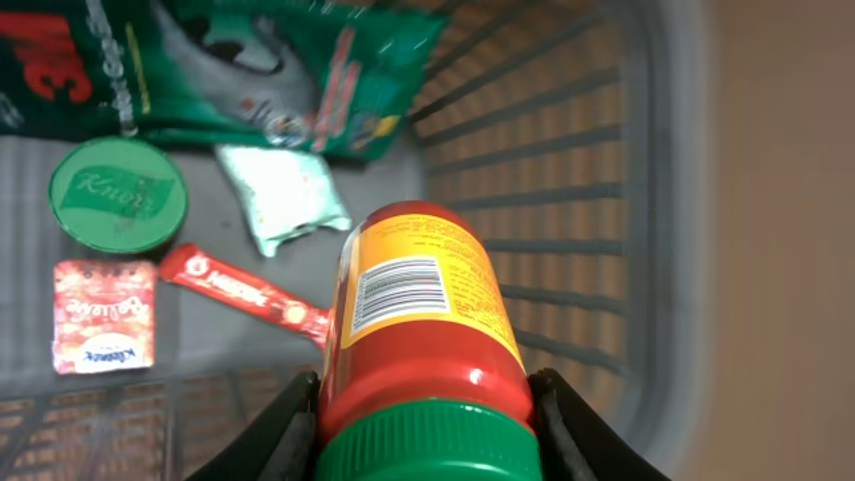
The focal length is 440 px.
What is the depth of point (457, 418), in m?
0.07
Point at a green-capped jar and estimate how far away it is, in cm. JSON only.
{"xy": [116, 189], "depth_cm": 24.1}
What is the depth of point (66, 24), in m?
0.22
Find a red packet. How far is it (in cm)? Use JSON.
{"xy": [191, 269], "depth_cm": 32.5}
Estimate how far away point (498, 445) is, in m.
0.06
